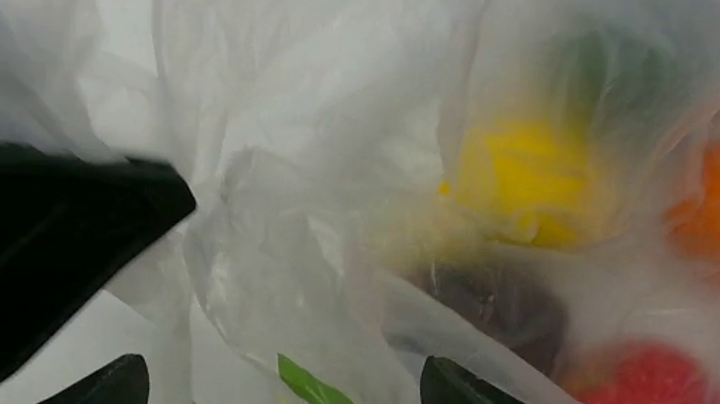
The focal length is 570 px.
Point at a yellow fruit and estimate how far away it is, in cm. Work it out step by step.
Location: (529, 180)
Endpoints: (459, 172), (607, 193)
Size in the image = sqrt((607 - 459)**2 + (193 - 172)**2) = 149 px
Physical size ~ 7.0 cm
Depth = focal length * physical size / size in the image = 570 * 7.0 / 149 = 26.8 cm
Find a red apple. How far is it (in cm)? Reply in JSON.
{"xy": [642, 384], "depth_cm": 24.7}
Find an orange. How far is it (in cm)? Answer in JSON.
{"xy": [710, 223], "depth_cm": 25.6}
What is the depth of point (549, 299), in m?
0.270
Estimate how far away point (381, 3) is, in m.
0.359
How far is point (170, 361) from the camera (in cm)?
34.5
